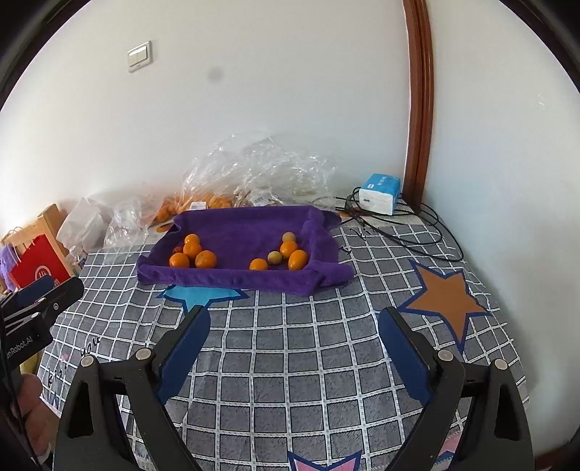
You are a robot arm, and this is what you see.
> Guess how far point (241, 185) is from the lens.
22.7 inches
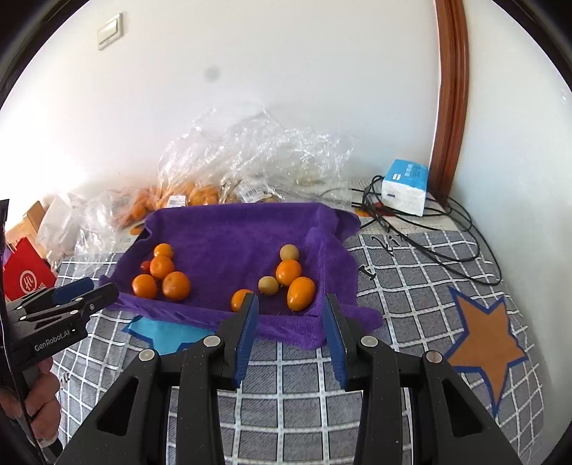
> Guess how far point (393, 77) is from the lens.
13.5 inches
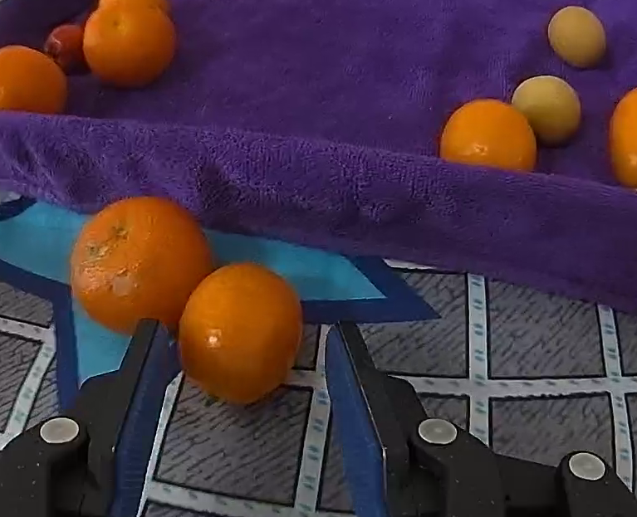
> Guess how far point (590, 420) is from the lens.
4.8 inches
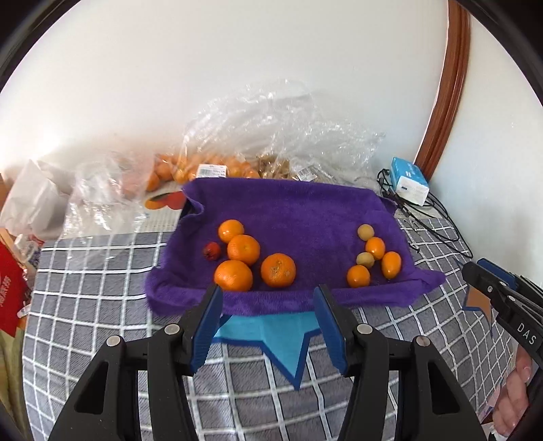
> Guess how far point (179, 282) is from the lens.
8.1 inches
